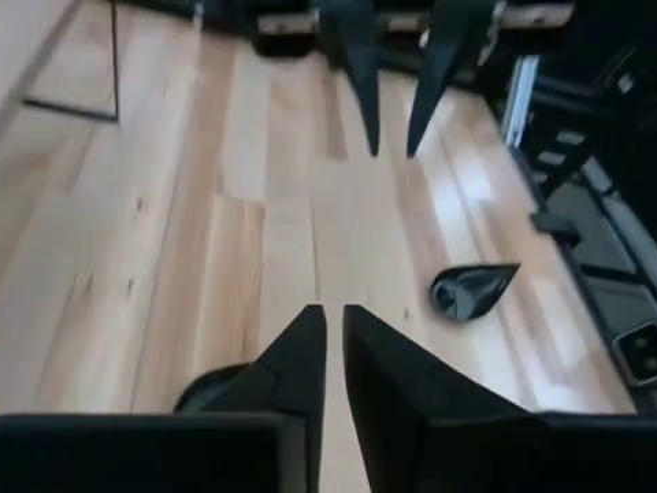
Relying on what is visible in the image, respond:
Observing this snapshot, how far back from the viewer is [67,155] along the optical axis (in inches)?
14.19

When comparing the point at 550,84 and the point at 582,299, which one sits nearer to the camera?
the point at 582,299

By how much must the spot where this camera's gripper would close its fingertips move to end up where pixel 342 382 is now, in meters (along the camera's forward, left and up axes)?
(0.204, -0.008, -0.076)

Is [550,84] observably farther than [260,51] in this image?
Yes

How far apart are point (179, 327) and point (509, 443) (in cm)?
28.8

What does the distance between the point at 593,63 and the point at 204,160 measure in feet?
2.27

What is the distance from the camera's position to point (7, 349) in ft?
0.83

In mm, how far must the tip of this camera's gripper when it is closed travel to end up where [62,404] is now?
219

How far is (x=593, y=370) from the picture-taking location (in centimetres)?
40.0

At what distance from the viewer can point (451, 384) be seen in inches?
2.66

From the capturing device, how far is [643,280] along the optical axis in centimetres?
210.0

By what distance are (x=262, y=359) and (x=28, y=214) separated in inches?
12.72

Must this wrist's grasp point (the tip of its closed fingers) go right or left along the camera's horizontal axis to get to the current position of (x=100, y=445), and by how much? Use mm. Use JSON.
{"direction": "left", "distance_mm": 20}

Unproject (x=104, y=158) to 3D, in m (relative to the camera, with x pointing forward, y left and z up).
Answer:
(0.372, 0.195, 0.077)

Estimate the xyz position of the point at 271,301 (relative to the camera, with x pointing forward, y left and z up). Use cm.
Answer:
(33.7, 4.4, -4.2)

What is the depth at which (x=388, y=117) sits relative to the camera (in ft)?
1.84

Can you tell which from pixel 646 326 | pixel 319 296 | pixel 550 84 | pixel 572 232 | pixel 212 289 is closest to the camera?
pixel 212 289

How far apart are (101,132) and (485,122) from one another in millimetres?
496

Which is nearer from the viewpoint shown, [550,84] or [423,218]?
[423,218]

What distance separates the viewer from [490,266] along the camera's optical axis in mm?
411

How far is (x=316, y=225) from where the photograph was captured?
40.4cm

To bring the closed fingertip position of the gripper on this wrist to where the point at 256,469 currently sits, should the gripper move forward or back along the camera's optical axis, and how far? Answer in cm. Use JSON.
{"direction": "back", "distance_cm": 7.4}

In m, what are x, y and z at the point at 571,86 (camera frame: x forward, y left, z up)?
(0.747, -0.393, 0.259)

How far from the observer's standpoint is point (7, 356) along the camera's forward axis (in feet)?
0.82

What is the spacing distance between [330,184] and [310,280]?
123 mm

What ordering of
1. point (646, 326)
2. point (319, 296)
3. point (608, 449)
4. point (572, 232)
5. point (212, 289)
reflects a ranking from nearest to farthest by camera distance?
point (608, 449)
point (212, 289)
point (319, 296)
point (646, 326)
point (572, 232)

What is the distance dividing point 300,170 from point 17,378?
0.968 feet
